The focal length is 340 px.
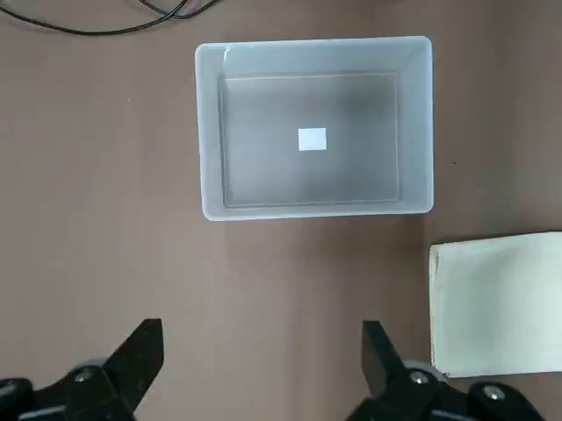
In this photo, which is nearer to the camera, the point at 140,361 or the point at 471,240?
the point at 140,361

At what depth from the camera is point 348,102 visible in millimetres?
560

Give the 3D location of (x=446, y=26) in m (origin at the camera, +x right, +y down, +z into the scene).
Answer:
(0.267, -0.308, 0.550)

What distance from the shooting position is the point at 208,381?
590 mm

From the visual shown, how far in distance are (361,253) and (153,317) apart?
1.219ft

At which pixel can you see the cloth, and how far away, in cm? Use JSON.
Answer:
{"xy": [497, 302], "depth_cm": 56.2}

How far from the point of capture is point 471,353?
22.32 inches

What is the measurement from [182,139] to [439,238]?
46.2 centimetres

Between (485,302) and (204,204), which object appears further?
(485,302)

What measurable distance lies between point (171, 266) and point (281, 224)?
0.654 feet

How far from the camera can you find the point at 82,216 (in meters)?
0.571

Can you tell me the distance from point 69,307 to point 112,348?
0.336 feet

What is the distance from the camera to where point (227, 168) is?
0.569 meters

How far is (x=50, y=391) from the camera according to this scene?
0.098 meters

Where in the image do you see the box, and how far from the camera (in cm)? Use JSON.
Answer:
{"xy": [314, 127], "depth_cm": 56.3}

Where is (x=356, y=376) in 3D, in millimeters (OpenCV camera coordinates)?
(129, 281, 589)

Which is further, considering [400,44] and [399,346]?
[399,346]

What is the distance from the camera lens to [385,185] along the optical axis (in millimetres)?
571

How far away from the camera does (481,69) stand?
0.555m
